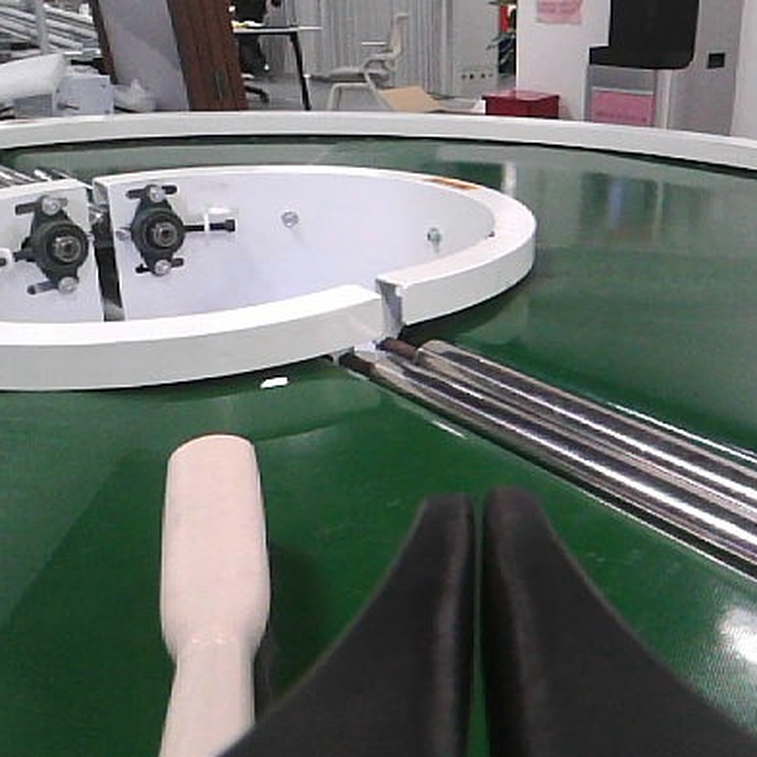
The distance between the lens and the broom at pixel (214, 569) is 0.34 meters.
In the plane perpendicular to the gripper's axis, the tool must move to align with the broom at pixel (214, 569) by 0.09 meters to the left and 0.13 meters down.
